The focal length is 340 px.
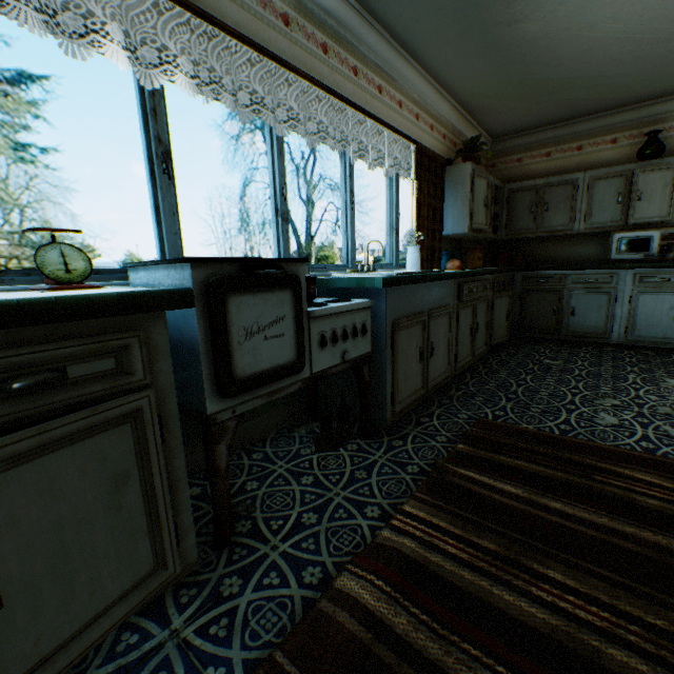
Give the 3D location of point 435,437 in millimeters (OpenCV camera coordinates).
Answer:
(690, 705, 2361)

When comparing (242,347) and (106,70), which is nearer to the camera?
(242,347)

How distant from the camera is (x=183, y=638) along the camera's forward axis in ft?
3.65

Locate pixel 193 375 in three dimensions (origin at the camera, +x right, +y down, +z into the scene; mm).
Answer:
(-582, 155, 1363)

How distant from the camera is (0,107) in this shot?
46.2m

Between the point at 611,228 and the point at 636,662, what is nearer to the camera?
the point at 636,662

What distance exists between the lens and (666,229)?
4297 mm

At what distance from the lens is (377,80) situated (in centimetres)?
315

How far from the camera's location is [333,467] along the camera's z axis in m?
2.05

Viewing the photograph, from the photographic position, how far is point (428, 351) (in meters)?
2.85

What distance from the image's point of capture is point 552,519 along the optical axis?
1524 millimetres

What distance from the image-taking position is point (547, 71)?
3.65m

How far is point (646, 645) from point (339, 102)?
11.0 feet

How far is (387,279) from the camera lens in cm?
219

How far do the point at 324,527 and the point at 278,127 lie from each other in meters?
2.56

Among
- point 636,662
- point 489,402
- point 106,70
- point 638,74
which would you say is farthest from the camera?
point 106,70

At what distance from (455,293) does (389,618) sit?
2.75 metres

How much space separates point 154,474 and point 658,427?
3.17 metres

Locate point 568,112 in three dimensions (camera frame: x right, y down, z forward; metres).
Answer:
(3.20, -3.11, 4.67)

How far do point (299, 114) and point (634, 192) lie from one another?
15.2 ft

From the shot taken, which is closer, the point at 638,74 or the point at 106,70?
the point at 638,74

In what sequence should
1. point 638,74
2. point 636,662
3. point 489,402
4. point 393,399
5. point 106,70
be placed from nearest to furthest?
point 636,662 → point 393,399 → point 489,402 → point 638,74 → point 106,70

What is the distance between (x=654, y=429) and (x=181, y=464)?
3.03m
